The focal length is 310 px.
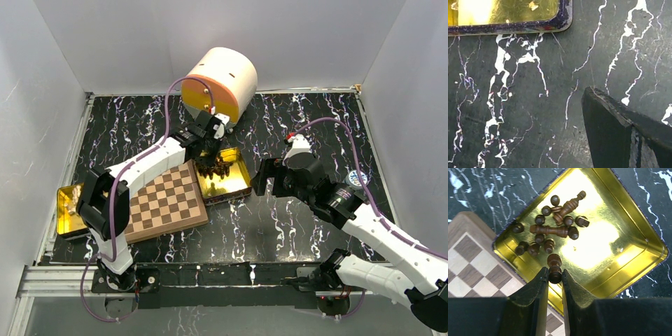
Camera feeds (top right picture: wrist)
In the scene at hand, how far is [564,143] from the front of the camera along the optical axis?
335mm

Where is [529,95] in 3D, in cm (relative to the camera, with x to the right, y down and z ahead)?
(-3.5, 1.3, 34.2)

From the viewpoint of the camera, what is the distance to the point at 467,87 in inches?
14.10

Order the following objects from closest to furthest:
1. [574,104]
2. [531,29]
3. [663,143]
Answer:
[663,143], [531,29], [574,104]

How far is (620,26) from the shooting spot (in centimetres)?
32.0

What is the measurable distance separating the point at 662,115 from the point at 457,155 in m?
0.23

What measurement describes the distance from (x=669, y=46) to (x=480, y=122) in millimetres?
218

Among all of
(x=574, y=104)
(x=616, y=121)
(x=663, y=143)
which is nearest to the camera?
(x=663, y=143)

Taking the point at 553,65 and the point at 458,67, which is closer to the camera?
the point at 553,65

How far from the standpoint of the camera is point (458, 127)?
0.36 meters

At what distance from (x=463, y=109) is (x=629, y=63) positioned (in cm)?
19.7

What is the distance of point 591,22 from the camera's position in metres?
0.33

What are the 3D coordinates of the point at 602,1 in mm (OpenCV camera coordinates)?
(43, -86, 323)

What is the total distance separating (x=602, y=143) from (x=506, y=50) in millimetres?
243

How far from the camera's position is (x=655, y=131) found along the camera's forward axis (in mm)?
95

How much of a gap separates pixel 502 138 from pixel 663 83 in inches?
7.05

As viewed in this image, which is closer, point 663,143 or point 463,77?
point 663,143

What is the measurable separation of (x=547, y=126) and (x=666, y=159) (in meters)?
0.26

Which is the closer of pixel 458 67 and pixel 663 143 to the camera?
pixel 663 143

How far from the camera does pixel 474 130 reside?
35.8cm

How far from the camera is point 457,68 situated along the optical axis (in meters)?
0.36

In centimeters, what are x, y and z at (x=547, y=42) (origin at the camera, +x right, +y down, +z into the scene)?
(-1.4, -4.6, 33.6)

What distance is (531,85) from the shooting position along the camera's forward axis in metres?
0.34
